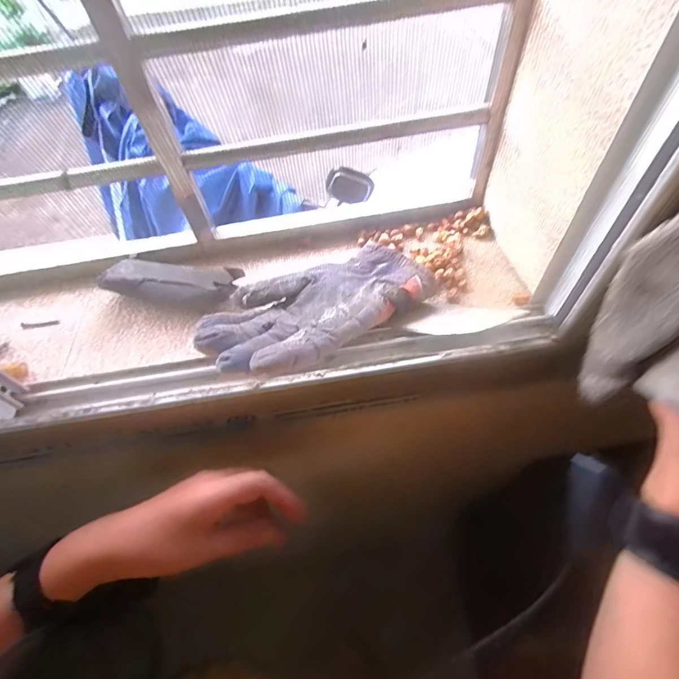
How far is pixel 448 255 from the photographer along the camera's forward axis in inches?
19.99

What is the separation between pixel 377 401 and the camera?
0.386m

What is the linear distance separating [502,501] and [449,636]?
0.328 metres

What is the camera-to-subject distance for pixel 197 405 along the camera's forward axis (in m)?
0.331

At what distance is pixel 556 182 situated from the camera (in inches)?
14.90

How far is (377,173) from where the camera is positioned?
4.432 feet

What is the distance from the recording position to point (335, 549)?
109.5 centimetres

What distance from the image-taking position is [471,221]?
1.783 feet

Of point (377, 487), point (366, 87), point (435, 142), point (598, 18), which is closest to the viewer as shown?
point (598, 18)

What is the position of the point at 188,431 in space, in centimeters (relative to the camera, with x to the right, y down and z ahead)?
(-14.9, 9.0, 38.6)

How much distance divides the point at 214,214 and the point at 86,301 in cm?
33.0

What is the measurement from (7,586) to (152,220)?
0.724m

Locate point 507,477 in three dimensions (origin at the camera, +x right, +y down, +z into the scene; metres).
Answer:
(0.404, 0.332, 0.943)

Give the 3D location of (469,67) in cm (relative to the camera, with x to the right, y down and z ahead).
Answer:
(22.0, -46.3, 66.7)

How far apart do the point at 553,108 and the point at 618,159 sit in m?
0.120

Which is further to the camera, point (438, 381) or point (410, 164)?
point (410, 164)

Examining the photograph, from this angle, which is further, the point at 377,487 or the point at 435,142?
the point at 435,142

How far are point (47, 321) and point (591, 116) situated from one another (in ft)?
2.115

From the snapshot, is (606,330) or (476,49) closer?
(606,330)

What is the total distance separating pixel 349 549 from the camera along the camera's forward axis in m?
1.085

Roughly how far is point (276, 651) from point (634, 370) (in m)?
1.137

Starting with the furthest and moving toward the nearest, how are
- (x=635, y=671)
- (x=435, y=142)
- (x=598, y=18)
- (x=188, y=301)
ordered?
1. (x=435, y=142)
2. (x=188, y=301)
3. (x=598, y=18)
4. (x=635, y=671)

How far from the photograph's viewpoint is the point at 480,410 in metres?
0.992
